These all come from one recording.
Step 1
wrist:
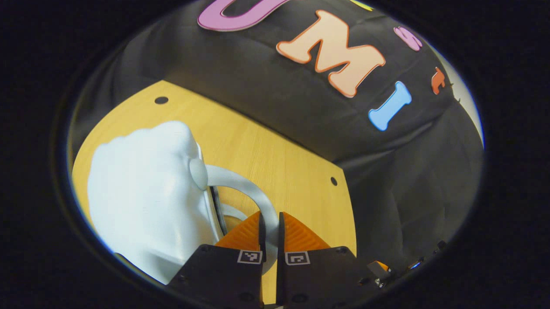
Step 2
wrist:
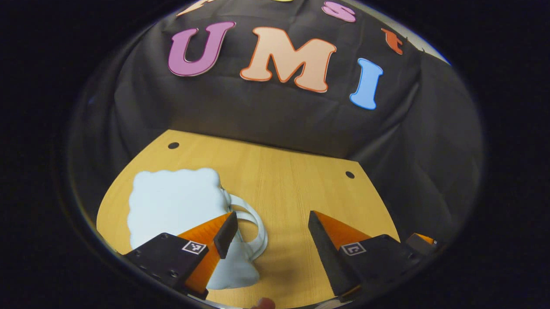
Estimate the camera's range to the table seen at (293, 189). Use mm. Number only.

452

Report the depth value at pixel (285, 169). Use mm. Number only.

536

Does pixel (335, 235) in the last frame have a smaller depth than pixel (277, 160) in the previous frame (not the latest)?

Yes.

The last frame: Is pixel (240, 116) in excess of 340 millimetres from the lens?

Yes.

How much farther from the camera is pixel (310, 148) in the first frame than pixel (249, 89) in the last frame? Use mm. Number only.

178

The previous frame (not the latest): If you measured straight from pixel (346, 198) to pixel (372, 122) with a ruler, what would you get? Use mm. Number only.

434

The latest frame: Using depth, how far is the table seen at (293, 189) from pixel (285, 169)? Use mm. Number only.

110

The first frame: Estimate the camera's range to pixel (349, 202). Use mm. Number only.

603

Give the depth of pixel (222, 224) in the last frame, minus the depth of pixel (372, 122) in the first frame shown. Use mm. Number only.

-380

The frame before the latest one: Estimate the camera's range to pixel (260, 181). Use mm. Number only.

401

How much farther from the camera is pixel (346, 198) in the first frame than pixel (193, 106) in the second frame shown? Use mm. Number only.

99

